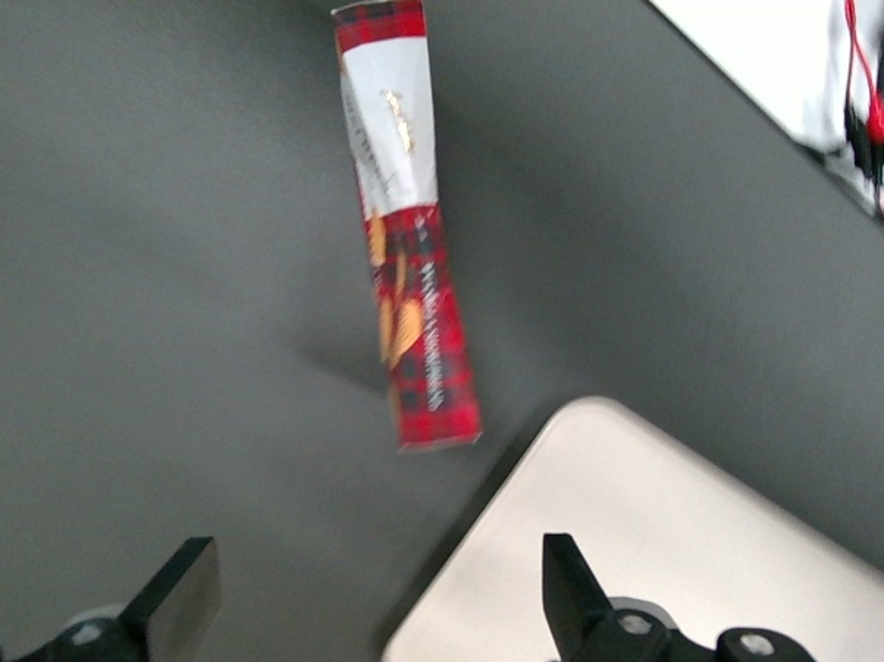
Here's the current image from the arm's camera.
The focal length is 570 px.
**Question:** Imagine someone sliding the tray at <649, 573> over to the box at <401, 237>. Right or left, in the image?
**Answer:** left

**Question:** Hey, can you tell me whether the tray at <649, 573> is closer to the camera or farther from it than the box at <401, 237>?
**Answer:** farther

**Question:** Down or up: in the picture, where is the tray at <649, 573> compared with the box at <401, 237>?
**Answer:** down

